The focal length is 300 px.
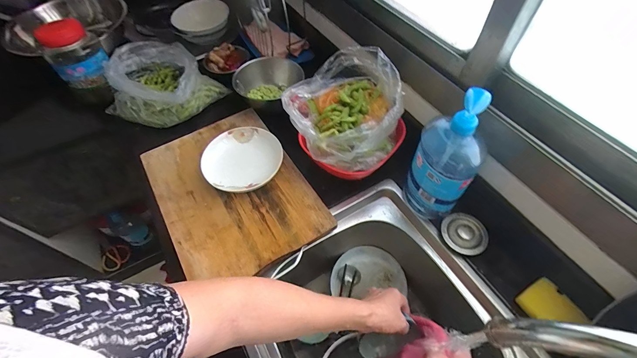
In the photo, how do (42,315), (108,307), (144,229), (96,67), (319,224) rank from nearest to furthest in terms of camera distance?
(42,315), (108,307), (319,224), (96,67), (144,229)

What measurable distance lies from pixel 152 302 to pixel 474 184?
0.556 meters

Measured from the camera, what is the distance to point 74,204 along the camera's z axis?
3.101 ft

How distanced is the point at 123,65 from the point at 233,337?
0.717 meters

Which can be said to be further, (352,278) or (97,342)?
(352,278)

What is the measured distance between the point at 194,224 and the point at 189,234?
26mm

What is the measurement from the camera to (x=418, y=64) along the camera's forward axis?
761 millimetres

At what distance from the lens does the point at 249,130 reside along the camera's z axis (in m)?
0.691

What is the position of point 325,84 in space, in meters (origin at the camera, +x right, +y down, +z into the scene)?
(0.015, -0.203, 0.645)

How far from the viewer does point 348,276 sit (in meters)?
0.709

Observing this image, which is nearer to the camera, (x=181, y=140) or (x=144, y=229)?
(x=181, y=140)

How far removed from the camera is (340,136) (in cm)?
56.2

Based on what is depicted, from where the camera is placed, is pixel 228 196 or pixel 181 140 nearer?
pixel 228 196

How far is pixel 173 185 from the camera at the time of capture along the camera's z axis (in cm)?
64.5

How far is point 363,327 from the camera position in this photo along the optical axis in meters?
0.450

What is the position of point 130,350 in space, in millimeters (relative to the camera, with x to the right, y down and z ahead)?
(-142, 130, 227)

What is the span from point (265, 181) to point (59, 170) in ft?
2.139

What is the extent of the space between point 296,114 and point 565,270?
1.769ft

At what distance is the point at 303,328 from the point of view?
1.318 ft

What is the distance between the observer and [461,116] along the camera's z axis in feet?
1.498

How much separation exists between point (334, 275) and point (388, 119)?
0.398m

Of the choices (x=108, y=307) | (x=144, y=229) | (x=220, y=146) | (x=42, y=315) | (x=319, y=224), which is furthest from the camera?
(x=144, y=229)

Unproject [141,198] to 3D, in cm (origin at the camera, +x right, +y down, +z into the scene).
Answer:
(-62.9, 7.0, 106.5)
